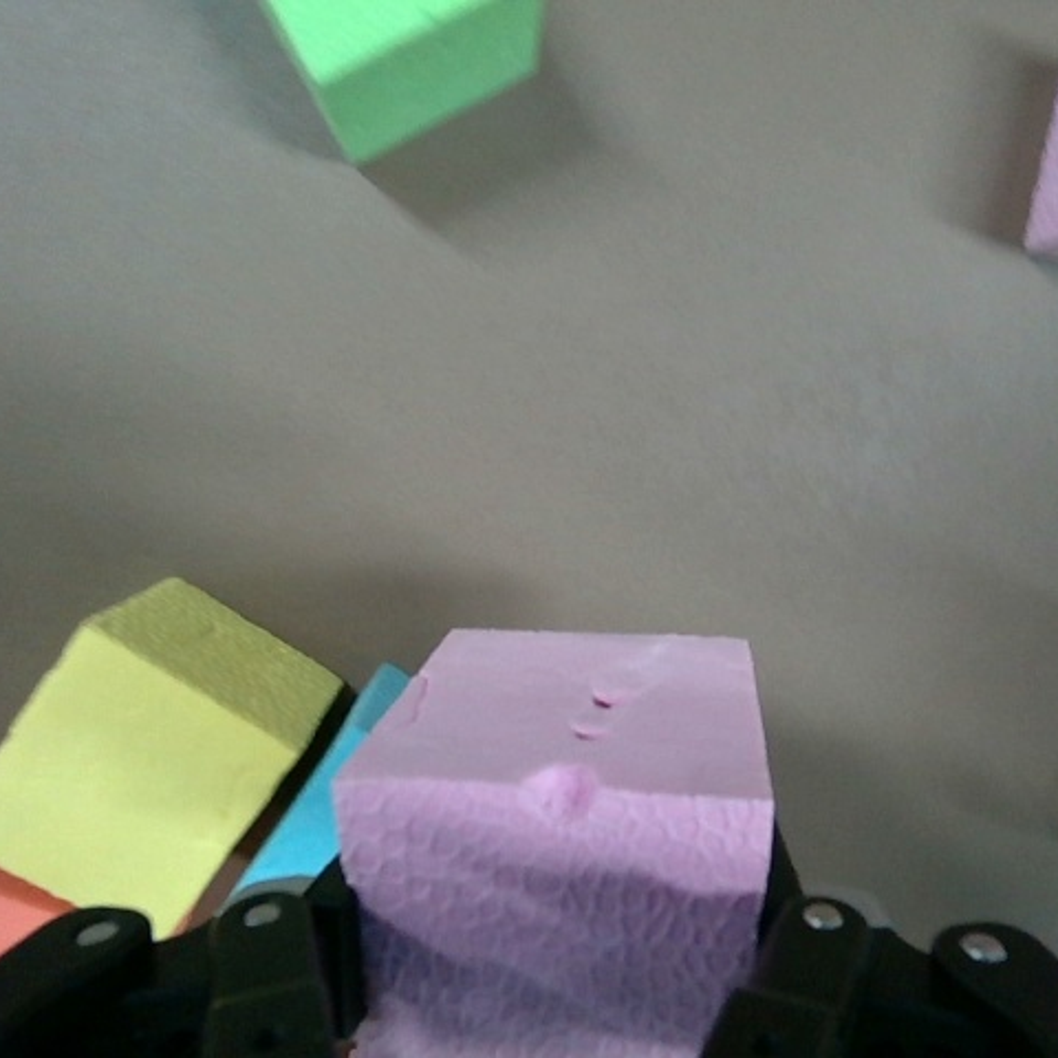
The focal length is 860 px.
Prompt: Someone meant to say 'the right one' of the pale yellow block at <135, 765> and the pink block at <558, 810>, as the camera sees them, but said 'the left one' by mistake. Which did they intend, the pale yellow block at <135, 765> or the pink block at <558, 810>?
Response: the pink block

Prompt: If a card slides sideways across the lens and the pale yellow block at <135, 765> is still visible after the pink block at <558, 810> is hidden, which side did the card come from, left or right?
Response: right

